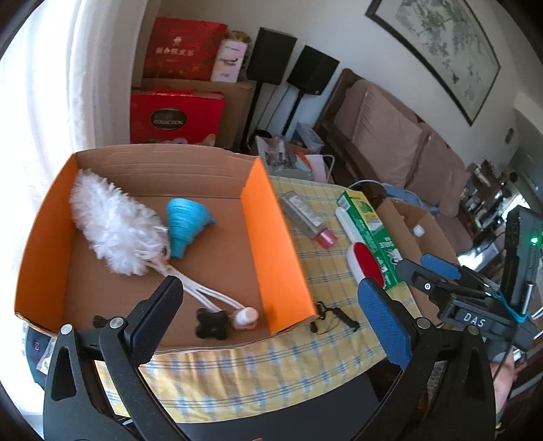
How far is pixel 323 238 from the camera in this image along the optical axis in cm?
35.1

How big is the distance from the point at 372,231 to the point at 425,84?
1475mm

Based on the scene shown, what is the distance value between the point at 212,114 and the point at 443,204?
1943mm

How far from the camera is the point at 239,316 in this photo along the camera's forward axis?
20.2cm

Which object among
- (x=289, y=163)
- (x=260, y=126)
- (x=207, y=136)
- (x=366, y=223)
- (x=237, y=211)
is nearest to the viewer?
(x=237, y=211)

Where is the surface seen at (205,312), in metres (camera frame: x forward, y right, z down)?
(0.198, -0.068, 0.098)

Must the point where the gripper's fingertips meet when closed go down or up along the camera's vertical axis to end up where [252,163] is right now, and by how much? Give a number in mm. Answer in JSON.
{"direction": "up", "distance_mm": 119}

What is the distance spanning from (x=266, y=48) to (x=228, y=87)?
22.1cm

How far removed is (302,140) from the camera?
3.564ft

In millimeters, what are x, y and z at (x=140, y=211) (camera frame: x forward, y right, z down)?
(207, -147, -9)

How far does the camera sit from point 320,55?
2.267ft

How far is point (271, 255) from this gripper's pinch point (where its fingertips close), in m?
0.115

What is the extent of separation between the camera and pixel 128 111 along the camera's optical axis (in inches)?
14.89

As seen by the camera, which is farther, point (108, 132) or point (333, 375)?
point (108, 132)

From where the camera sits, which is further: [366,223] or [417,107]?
[417,107]

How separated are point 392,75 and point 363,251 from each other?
1.267m

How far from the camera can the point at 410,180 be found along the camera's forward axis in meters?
1.241

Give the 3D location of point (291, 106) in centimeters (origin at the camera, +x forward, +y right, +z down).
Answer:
(102.8, 11.9, -61.4)

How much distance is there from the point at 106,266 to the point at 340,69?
4.214 feet

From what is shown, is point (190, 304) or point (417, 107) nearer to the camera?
point (190, 304)

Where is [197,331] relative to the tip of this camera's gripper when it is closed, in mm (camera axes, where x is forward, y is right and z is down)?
(64, -78, 88)

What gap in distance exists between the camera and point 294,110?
38.49 inches

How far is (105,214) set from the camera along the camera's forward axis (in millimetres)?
185

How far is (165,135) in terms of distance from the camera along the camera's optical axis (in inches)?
22.04

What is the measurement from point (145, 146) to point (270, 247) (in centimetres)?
22.7

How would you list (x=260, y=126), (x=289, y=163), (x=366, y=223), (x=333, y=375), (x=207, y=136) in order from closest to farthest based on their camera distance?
(x=333, y=375), (x=366, y=223), (x=207, y=136), (x=289, y=163), (x=260, y=126)

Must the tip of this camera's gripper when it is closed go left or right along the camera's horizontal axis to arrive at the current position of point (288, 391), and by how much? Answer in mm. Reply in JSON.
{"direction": "right", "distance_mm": 23}
